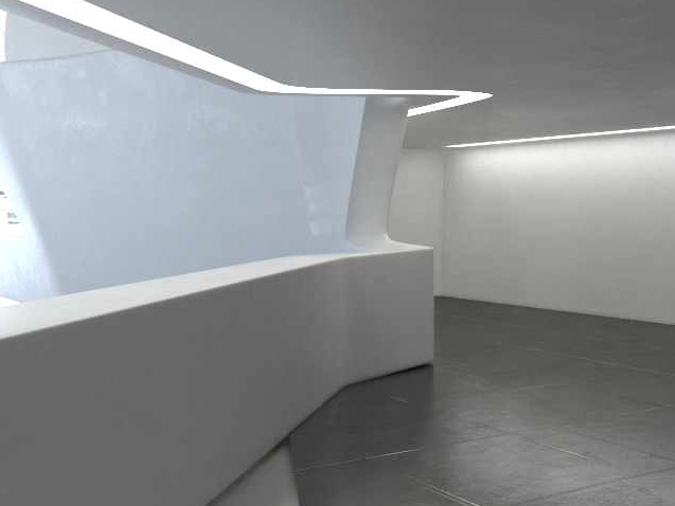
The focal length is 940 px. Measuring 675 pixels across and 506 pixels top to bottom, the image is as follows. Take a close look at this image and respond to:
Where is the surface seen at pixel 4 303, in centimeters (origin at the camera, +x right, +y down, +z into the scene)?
(-1177, 175, 3437)

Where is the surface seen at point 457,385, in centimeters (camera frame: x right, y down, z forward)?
(156, 172, 1223)

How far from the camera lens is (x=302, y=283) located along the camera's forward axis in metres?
10.2

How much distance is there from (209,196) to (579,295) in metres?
8.26

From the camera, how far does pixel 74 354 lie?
5463mm

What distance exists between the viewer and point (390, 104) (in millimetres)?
14065

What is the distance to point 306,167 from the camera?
57.8 ft

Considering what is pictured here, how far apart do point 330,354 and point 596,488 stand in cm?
441

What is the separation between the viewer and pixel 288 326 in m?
9.70

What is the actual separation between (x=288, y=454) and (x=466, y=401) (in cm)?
276

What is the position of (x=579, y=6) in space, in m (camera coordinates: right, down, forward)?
(1.89, -1.93, 7.16)

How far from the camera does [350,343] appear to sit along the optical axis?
12.4 metres

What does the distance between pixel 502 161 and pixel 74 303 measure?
56.4ft

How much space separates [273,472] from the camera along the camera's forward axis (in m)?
8.73

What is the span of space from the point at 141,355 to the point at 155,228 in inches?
554

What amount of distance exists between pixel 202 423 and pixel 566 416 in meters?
4.65

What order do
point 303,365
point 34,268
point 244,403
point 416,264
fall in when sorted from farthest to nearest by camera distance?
1. point 34,268
2. point 416,264
3. point 303,365
4. point 244,403

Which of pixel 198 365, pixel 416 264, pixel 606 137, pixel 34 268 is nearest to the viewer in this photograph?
pixel 198 365

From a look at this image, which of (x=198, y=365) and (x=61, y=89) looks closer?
(x=198, y=365)

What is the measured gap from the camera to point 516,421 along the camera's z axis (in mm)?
10150

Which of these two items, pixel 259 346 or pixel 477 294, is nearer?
pixel 259 346

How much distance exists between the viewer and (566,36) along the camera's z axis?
27.7 feet

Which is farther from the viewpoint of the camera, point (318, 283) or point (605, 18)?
point (318, 283)
